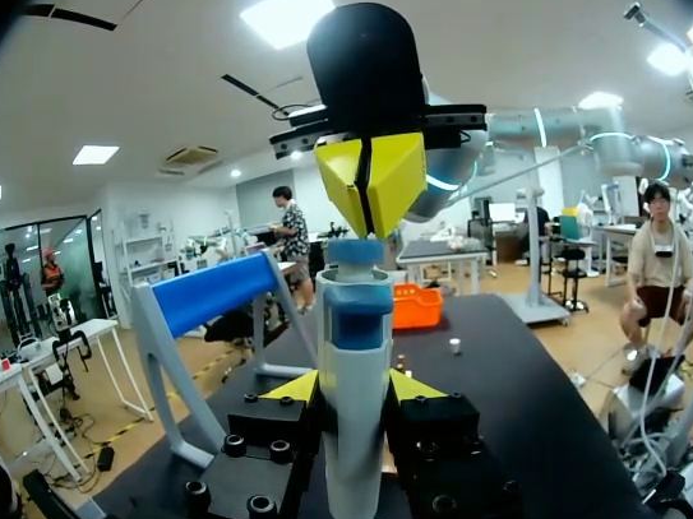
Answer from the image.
Looking through the camera, the spot at column 176, row 469 is about 24.7 cm away.
The distance between the lens and the white-and-blue pipette at column 354, row 387 is 8.2 cm.
Along the camera's viewing axis, the spot at column 535, row 427 is 25.4 cm out.
By my estimate, the spot at column 564, row 176 is 429.5 cm from the camera.
The camera's distance to the spot at column 360, row 333 comes out to 7.9 cm.
In camera coordinates, the spot at column 351, row 61 has a depth of 12.8 cm.
The camera sees the spot at column 183, row 375 at a depth of 23.6 cm.
